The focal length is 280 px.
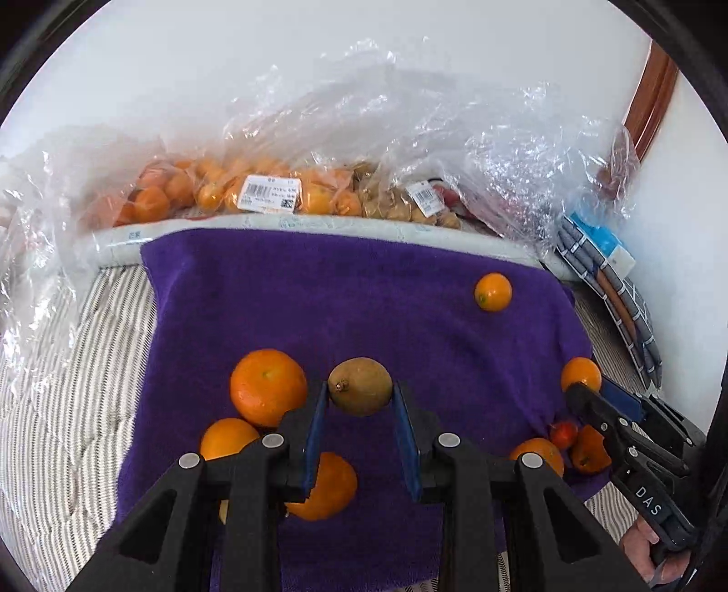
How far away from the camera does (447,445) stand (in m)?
0.07

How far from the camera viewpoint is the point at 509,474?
6.3 cm

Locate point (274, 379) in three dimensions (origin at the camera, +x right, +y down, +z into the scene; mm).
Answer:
(-40, 30, 125)

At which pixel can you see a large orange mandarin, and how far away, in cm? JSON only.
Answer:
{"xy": [267, 386], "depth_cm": 12.2}

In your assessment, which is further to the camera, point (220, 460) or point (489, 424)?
point (489, 424)

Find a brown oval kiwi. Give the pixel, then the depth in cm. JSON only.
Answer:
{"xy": [360, 386], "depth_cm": 10.6}

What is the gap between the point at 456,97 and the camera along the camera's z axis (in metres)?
0.23

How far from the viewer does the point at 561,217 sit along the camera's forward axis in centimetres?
27.2

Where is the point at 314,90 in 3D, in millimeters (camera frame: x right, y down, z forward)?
(-46, -231, 216)

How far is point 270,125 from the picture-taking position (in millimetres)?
229

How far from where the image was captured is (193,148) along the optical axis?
225mm

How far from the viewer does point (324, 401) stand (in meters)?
0.10

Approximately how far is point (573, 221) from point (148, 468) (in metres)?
0.46

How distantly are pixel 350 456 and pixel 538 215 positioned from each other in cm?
30.0

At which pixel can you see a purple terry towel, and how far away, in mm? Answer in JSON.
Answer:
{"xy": [364, 296], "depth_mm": 202}

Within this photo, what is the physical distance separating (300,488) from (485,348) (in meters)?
0.17

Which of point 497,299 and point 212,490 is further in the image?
point 497,299

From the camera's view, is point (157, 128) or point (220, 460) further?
point (157, 128)

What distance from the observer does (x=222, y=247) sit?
16.5 cm

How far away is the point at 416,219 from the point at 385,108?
13.3 cm
